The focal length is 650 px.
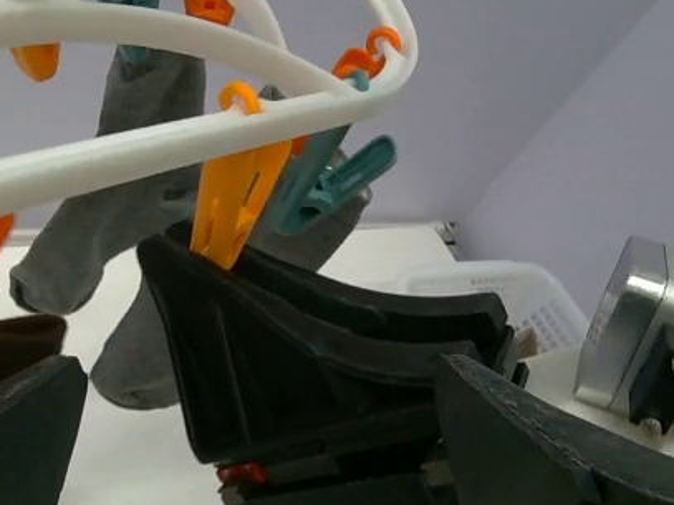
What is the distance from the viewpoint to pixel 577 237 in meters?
0.867

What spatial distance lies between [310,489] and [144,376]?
10.2 centimetres

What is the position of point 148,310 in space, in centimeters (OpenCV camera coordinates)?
(-7.5, 2.3, 24.9)

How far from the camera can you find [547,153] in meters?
0.899

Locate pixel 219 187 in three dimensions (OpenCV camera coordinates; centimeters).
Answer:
(-3.7, -2.0, 20.2)

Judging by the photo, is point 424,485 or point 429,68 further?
point 429,68

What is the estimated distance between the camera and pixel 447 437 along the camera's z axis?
141 millimetres

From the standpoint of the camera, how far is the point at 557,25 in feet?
2.446

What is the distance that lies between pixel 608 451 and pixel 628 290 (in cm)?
9.5

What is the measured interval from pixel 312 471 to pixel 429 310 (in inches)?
2.56

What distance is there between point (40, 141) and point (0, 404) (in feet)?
1.721

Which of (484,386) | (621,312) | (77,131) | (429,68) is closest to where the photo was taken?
(484,386)

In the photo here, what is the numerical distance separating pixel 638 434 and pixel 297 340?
0.097 metres

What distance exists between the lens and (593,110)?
84.4 centimetres

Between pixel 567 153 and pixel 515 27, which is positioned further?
pixel 567 153

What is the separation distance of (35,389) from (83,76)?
48.2 centimetres

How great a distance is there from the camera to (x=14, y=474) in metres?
0.105

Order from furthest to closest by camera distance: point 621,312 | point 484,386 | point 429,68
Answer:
point 429,68
point 621,312
point 484,386

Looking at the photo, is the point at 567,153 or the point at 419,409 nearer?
the point at 419,409

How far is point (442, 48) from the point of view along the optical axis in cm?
69.8

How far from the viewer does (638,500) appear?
2.64 inches

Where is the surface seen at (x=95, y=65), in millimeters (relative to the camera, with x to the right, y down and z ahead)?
(-202, -156, 533)

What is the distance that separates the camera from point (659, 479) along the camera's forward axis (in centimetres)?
7.7
